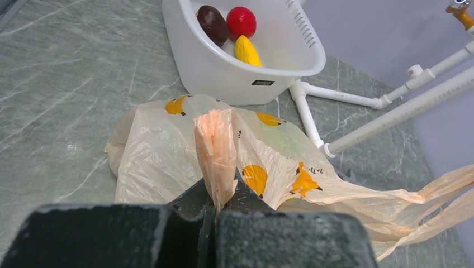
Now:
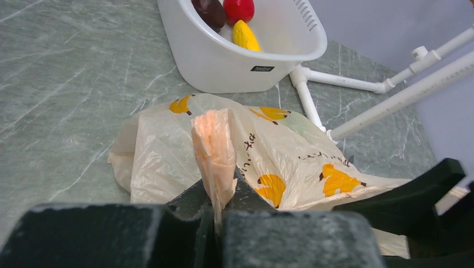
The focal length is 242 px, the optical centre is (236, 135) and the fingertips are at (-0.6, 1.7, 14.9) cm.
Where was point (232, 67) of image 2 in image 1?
[233, 80]
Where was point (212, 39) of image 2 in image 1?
[215, 53]
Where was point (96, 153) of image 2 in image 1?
[99, 160]
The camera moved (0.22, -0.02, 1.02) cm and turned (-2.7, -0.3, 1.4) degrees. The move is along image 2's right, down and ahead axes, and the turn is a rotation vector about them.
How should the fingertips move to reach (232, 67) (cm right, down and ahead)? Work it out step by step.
Same point in image 1: (233, 80)
Lens distortion: small
Without the rotation = (233, 80) rotated by (2.7, 0.3, -1.4) degrees = (233, 68)
Shift in x = 233 - 232 = 1 px, too small to triangulate
Depth ≈ 38.0 cm
Right of the camera = (x - centre x) × depth / focal length = (232 - 236) × 38.0 / 242 = -0.6 cm
Down from the camera = (y - centre y) × depth / focal length = (67 - 135) × 38.0 / 242 = -10.7 cm
From the fingertips = (right, down, depth) - fingertips = (-0.6, -10.7, 38.0) - (-0.6, 1.7, 14.9) = (0.0, -12.4, 23.1) cm
Between the fingers? no
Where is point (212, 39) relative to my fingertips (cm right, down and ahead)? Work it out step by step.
Same point in image 1: (215, 53)
Lens distortion: small
Without the rotation = (215, 53) rotated by (2.7, 0.3, -1.4) degrees = (214, 41)
Shift in x = 214 - 212 = 2 px, too small to triangulate
Depth ≈ 31.6 cm
Right of the camera = (x - centre x) × depth / focal length = (212 - 236) × 31.6 / 242 = -3.1 cm
Down from the camera = (y - centre y) × depth / focal length = (39 - 135) × 31.6 / 242 = -12.5 cm
From the fingertips = (right, down, depth) - fingertips = (-3.1, -12.5, 31.6) - (-0.6, 1.7, 14.9) = (-2.5, -14.2, 16.7) cm
Between the fingers? no
